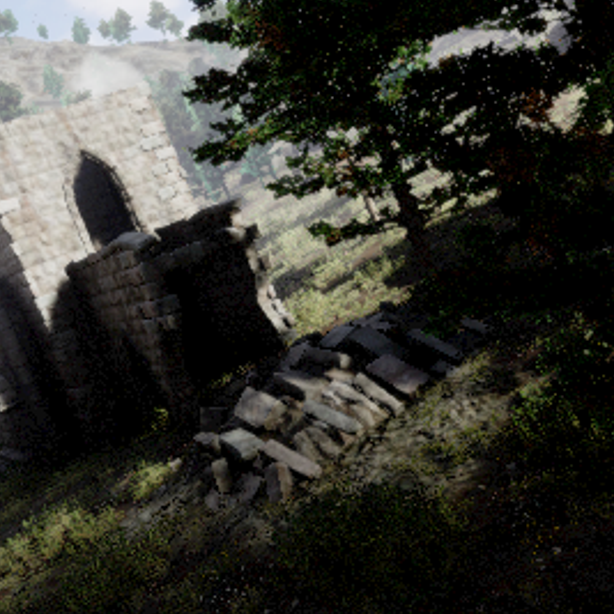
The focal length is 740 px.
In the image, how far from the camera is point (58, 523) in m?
17.1

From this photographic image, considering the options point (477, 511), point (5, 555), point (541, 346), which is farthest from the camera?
point (5, 555)

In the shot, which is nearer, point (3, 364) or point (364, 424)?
point (364, 424)

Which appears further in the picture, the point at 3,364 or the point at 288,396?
the point at 3,364

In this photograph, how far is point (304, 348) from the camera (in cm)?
1559

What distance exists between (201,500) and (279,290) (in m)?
13.3

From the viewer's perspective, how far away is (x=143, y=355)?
1868 cm

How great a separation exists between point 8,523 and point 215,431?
7.12 m

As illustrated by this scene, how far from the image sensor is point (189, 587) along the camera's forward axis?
10.7 metres

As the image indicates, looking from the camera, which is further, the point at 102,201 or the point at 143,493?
the point at 102,201

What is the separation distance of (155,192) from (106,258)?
5485 mm

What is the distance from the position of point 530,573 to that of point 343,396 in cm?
593

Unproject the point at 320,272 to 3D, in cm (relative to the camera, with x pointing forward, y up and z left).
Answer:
(2365, 113, -38)

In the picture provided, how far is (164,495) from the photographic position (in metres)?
15.2

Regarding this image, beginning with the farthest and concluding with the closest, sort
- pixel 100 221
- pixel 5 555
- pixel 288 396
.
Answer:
pixel 100 221
pixel 5 555
pixel 288 396

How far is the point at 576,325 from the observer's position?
12.7 meters

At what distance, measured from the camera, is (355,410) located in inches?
523

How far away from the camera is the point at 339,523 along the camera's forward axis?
9.45 meters

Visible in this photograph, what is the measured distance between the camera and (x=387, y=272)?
68.3 feet

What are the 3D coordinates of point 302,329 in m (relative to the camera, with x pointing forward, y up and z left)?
(19.47, -0.58, 0.17)

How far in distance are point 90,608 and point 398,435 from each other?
5801mm

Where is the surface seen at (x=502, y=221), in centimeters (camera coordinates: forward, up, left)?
(2076, 238, -533)

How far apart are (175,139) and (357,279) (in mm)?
45486
